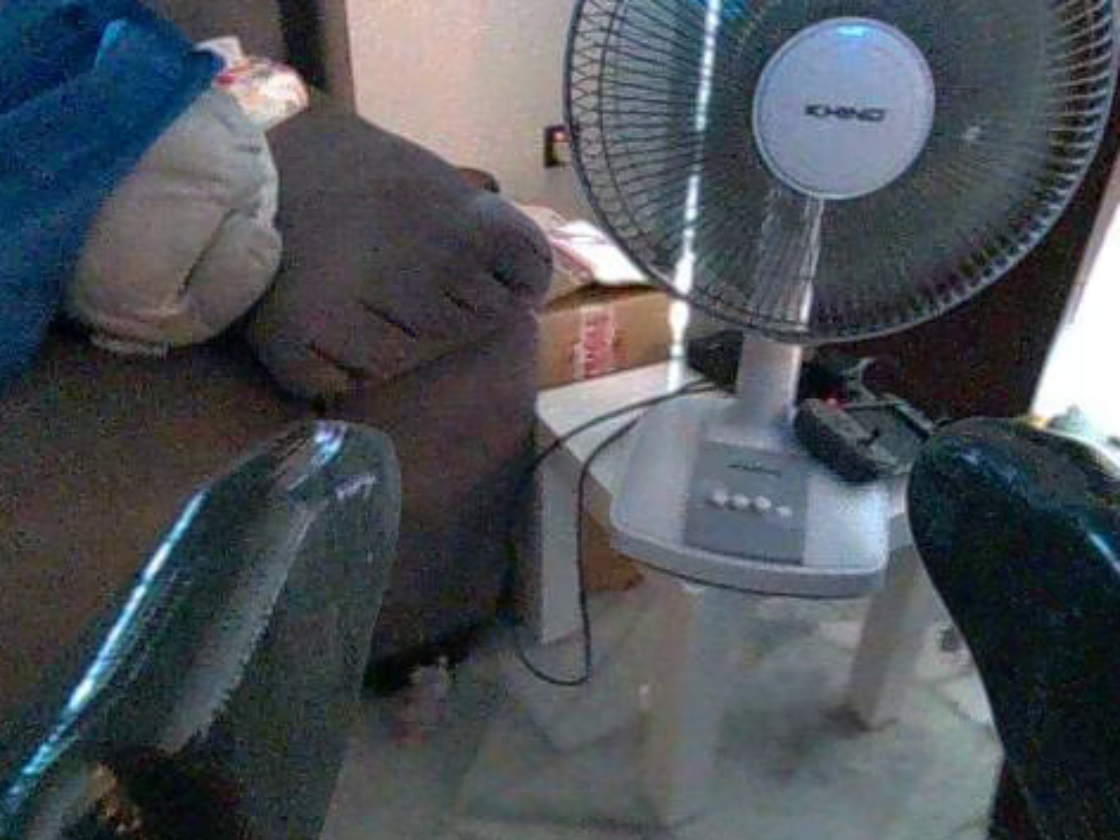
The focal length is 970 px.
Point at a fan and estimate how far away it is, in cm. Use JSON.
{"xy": [841, 60], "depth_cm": 54.4}
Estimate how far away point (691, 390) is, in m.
0.997
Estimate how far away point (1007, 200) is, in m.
0.640
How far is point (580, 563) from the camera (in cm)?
110.9
